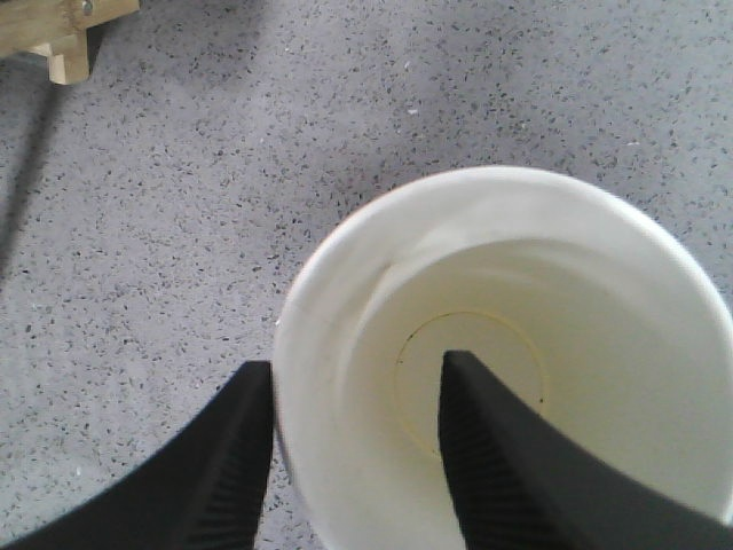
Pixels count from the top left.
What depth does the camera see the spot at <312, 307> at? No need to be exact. 115 millimetres
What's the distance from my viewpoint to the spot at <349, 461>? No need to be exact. 133 millimetres
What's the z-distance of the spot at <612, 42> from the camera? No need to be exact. 265 millimetres
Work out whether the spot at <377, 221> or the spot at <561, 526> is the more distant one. the spot at <377, 221>
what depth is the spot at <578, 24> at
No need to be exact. 269 millimetres
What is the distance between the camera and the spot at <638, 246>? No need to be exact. 122 millimetres
